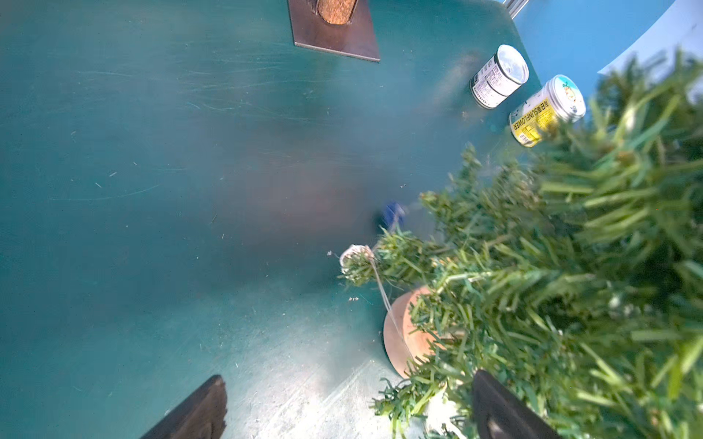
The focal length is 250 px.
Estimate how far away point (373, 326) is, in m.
0.300
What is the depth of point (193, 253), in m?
0.251
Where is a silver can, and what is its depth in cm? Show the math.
Pixel: (503, 74)
Edge pixels: (486, 63), (511, 93)
Size in the image = √((511 - 486)² + (93 - 63)²) = 39 px
Physical size ≈ 6.8 cm
Distance = focal length · physical size / size in the image = 250 · 6.8 / 39 = 43.6 cm
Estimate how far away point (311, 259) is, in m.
0.292
